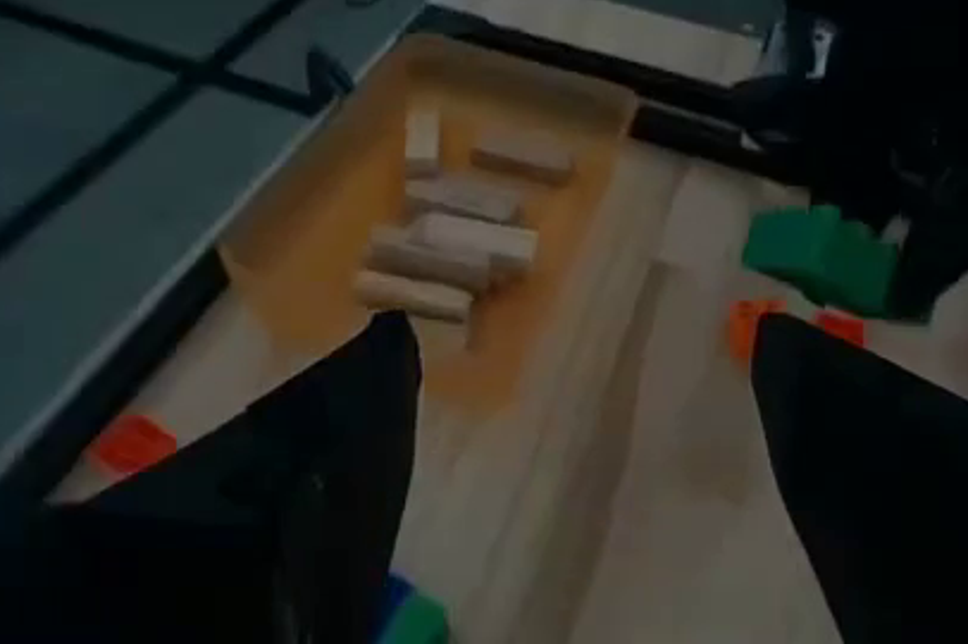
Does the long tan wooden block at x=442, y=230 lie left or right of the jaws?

left

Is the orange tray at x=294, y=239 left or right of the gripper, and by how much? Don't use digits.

left: one hundred sixty-five millimetres

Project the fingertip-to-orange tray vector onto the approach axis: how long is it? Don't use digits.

three hundred eighty millimetres

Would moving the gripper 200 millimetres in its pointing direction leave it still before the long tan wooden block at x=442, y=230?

yes

